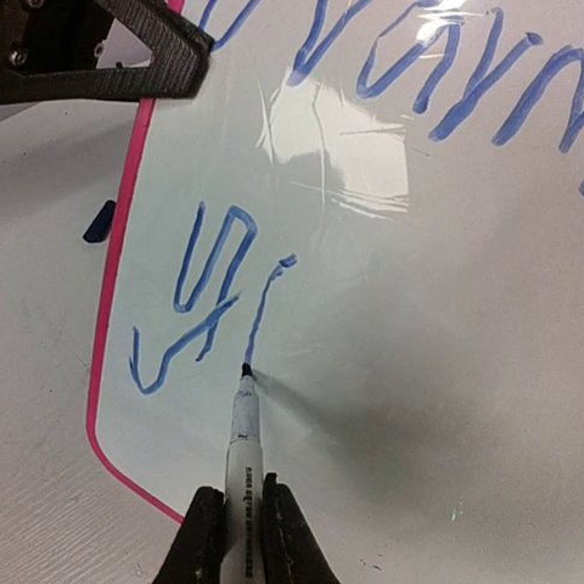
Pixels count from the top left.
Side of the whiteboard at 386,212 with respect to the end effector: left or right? right
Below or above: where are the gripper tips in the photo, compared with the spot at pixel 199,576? above
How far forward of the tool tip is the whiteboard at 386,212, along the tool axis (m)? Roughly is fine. 0.04 m
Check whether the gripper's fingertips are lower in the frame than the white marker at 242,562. no
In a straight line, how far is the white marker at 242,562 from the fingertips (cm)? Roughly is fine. 2 cm
